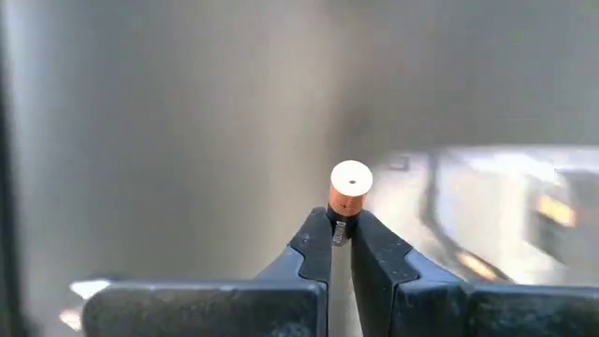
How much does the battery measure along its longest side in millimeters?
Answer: 25
